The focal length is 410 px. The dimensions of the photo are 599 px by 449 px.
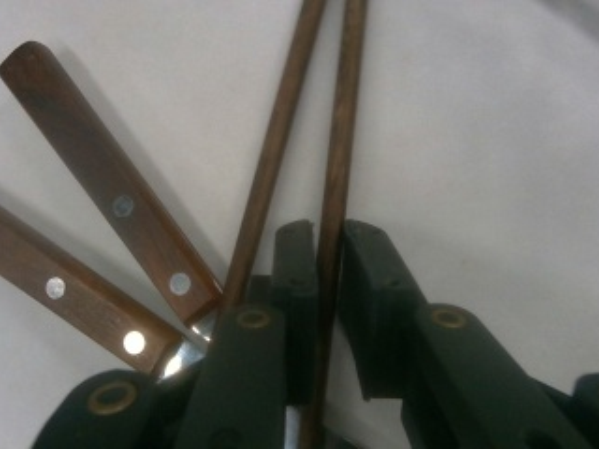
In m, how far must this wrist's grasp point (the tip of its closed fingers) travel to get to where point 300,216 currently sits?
0.011

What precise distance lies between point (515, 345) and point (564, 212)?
0.037m

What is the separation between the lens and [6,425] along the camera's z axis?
119 mm

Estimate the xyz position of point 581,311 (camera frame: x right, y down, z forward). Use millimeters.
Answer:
(72, 22, 105)

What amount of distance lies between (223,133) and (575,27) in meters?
0.102

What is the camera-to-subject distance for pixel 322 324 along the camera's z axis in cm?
9.3

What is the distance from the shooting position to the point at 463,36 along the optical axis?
11.5 cm

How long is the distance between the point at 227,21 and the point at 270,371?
0.355 feet

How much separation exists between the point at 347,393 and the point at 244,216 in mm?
56

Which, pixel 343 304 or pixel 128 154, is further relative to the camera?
pixel 128 154

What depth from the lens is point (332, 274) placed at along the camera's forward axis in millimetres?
91

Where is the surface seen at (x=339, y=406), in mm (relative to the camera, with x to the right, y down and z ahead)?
(10, 48, 107)

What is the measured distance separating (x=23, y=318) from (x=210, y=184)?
71 mm

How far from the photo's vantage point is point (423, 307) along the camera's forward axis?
0.071 m

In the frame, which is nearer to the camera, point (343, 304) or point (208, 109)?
point (343, 304)

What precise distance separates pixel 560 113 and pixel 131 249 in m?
0.122

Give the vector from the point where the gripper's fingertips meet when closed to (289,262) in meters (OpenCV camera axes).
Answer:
(-0.008, 0.001, -0.034)

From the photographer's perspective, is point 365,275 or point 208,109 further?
point 208,109

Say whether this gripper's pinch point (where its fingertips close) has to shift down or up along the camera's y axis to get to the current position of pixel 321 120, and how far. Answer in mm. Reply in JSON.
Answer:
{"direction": "up", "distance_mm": 36}

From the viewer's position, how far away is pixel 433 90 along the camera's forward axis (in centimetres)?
11.5

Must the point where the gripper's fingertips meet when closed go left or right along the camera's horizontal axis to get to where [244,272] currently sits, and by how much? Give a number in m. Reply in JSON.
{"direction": "left", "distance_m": 0.021}

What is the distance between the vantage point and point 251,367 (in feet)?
0.187

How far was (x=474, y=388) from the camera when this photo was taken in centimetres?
5.3

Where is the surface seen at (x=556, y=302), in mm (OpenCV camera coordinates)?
(66, 20, 106)

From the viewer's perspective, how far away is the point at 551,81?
0.112m
